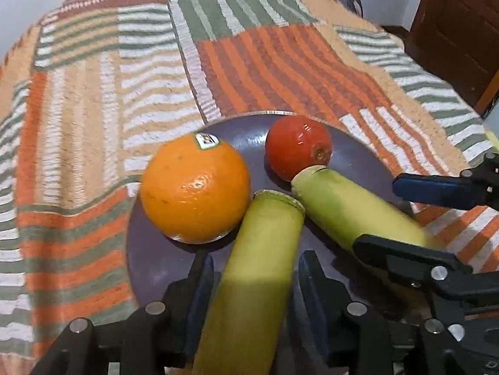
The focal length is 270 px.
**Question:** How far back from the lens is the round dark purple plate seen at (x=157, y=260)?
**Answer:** The depth is 15.5 centimetres.

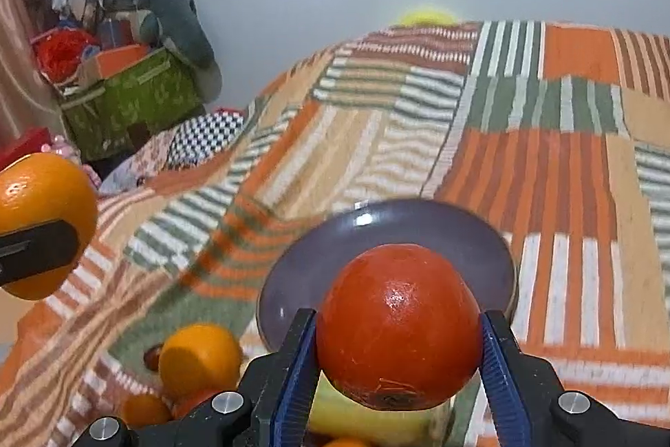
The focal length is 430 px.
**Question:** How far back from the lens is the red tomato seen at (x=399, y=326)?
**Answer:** The depth is 9.4 centimetres.

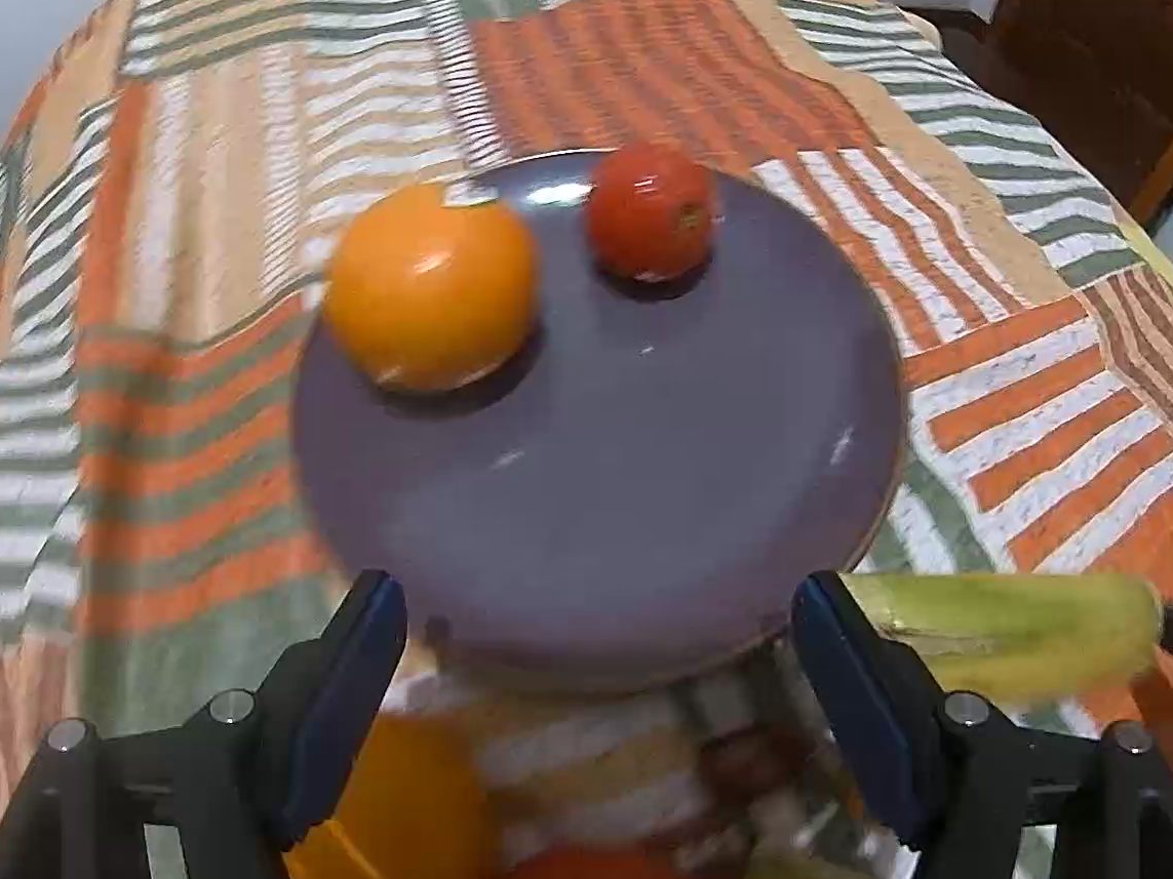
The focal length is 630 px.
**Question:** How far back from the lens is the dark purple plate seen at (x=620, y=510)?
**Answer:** The depth is 17.7 centimetres.

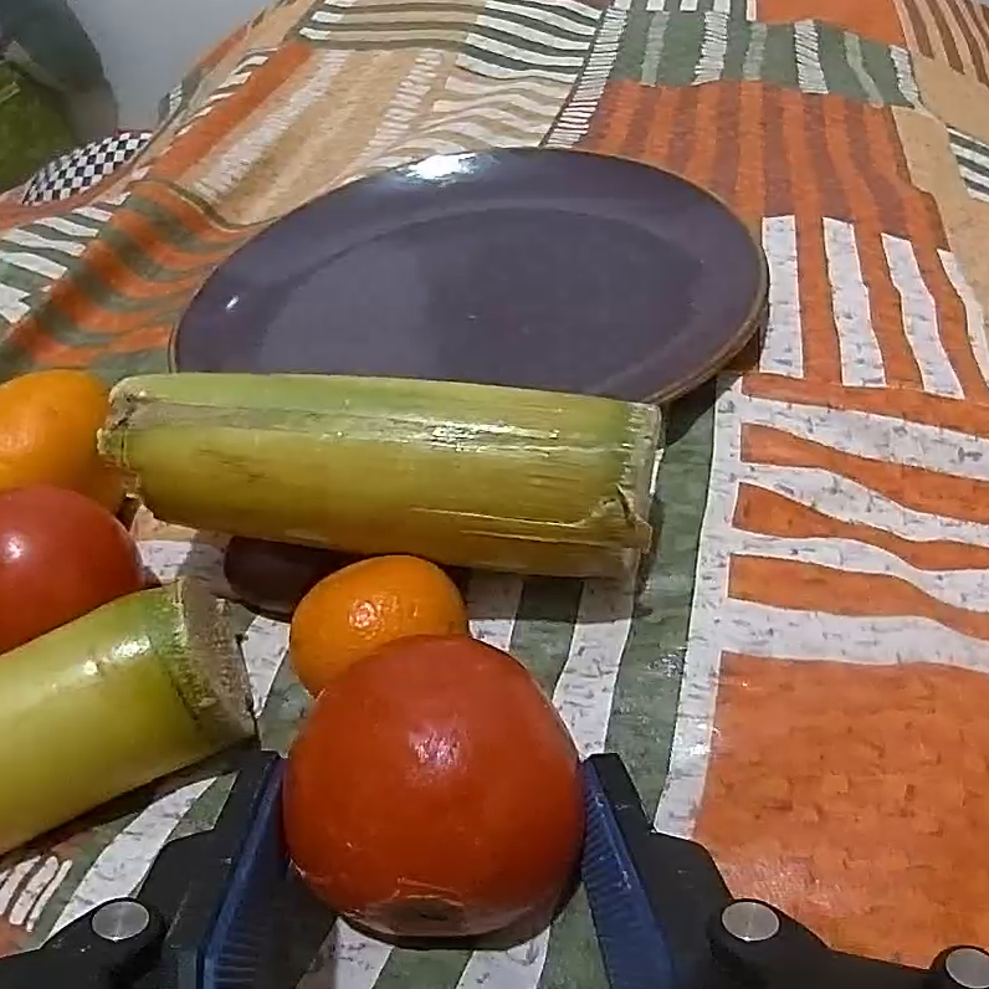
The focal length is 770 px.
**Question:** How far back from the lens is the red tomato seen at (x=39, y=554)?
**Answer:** The depth is 14.6 centimetres.

